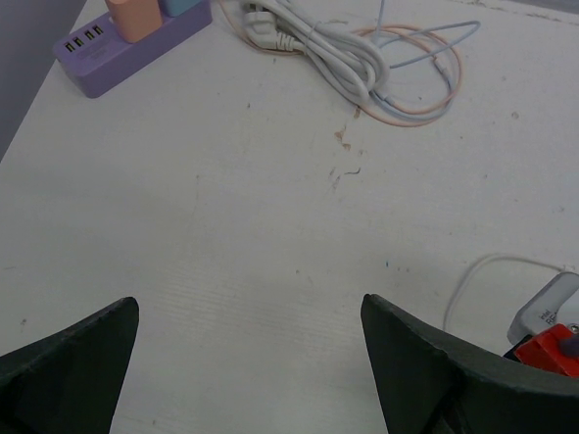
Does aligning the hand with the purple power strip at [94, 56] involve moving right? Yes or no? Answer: no
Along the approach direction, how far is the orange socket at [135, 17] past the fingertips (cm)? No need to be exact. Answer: 29 cm
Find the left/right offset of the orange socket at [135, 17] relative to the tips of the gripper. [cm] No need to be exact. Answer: left: 11 cm
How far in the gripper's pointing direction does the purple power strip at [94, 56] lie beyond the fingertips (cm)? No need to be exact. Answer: 28 cm
